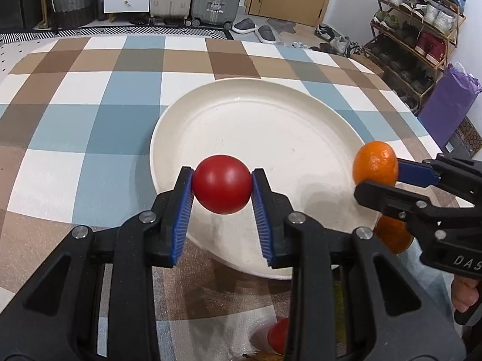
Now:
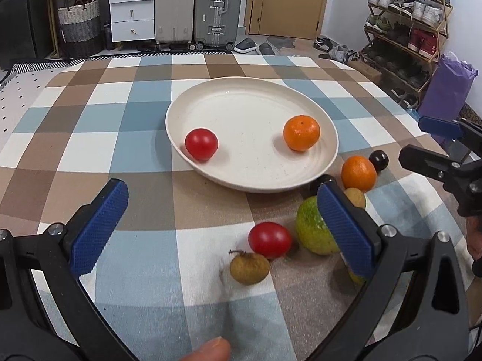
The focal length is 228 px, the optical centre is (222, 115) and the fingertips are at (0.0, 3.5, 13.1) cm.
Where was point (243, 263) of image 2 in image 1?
out of view
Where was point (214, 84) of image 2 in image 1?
[222, 86]
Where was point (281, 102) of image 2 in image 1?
[304, 118]
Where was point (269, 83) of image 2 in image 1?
[289, 89]
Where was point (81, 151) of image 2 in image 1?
[37, 179]
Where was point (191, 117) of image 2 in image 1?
[189, 134]
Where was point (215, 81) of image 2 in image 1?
[224, 82]
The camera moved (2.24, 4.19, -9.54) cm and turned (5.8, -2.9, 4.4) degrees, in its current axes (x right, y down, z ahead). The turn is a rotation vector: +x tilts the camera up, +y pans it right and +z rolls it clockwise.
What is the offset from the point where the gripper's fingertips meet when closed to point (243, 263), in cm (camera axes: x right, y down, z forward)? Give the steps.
In image 1: out of view, so can't triangulate
Estimated depth: about 14.1 cm
Right of the camera: about 1.6 cm
Down from the camera: about 10.9 cm
Offset = (right, down, depth) - fingertips = (1.6, 10.9, 14.1) - (0.0, 3.5, 13.1) = (1.6, 7.4, 1.0) cm
Would the fingertips close on that exact spot? no
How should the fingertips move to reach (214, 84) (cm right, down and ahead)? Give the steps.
In image 1: (222, 86)
Lens distortion: small
Corrected for the turn = (222, 86) rotated by (-5.8, 2.9, -4.4) degrees = (232, 109)
Parallax in y = 109 - 84 = 25 px
Pixels from centre = 109 - 115 = -6 px
Depth = (focal length * move down - pixels from centre * move ahead) / parallax = (228 * 4.19 - (-6) * (-9.54)) / 25 = (955.32 - 57.24) / 25 = 898.08 / 25 = 35.9 cm
Right of the camera = (x - centre x) * depth / focal length = (214 - 222) * 35.9 / 228 = -1.3 cm
Down from the camera = (y - centre y) * depth / focal length = (84 - 115) * 35.9 / 228 = -4.9 cm
Offset = (right, down, depth) - fingertips = (-1.3, -4.9, 35.9) - (0.0, 3.5, 13.1) = (-1.3, -8.4, 22.8) cm
Would the fingertips close on that exact spot? no
